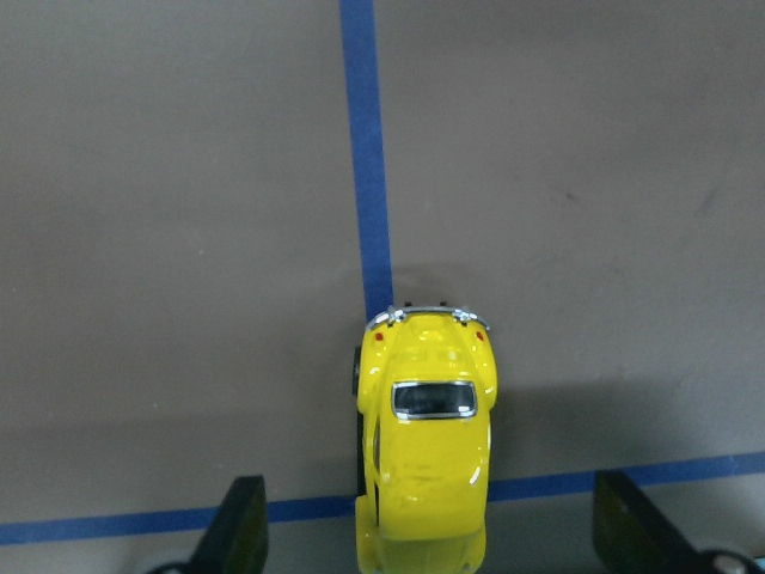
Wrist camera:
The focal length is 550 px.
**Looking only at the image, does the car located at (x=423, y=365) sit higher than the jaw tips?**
yes

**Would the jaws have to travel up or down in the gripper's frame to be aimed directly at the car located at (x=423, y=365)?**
up

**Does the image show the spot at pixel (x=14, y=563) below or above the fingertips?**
below

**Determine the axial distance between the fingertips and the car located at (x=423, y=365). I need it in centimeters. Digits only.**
1.4

